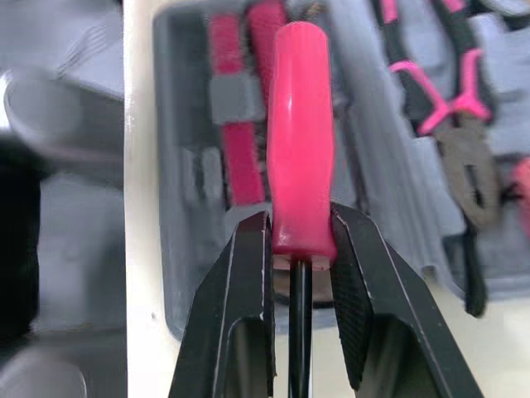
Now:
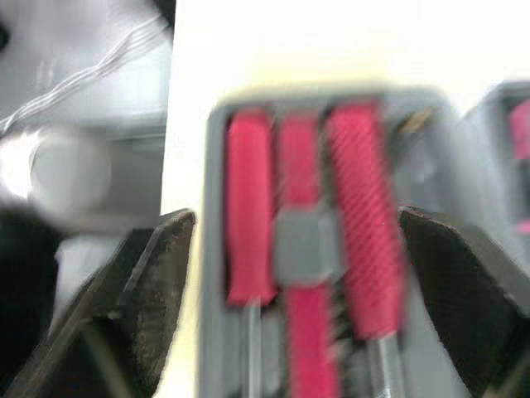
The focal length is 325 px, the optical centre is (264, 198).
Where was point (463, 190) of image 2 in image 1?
[346, 46]
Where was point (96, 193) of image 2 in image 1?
[69, 126]
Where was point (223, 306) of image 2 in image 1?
[176, 146]
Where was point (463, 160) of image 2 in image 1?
[345, 27]
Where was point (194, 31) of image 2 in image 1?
out of view
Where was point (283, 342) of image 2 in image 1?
[222, 162]
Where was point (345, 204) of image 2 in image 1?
[262, 66]
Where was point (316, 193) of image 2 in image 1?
[241, 64]
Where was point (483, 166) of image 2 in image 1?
[359, 30]
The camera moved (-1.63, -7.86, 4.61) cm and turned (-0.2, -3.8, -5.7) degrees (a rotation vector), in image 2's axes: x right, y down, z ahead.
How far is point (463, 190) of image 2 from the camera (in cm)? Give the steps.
Match in image 1: (346, 46)
Lens distortion: small
Corrected for the turn = (346, 46) rotated by (0.2, 3.8, 5.7) degrees = (385, 52)
Parallax in y = 52 − 190 = -138 px
Pixels from centre = 52 − 198 = -146 px
Depth = (focal length × move down − pixels from centre × move ahead) / parallax = (325 × (-7.86) − (-146) × 4.61) / (-138) = (-2554.5 − (-673.06)) / (-138) = -1881.44 / (-138) = 13.6 cm
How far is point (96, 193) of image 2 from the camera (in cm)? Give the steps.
Match in image 1: (69, 126)
Lens distortion: small
Corrected for the turn = (69, 126) rotated by (0.2, 3.8, 5.7) degrees = (105, 110)
Parallax in y = 110 − 193 = -83 px
Pixels from centre = 110 − 198 = -88 px
Depth = (focal length × move down − pixels from centre × move ahead) / parallax = (325 × (-7.86) − (-88) × 4.61) / (-83) = (-2554.5 − (-405.68)) / (-83) = -2148.82 / (-83) = 25.9 cm
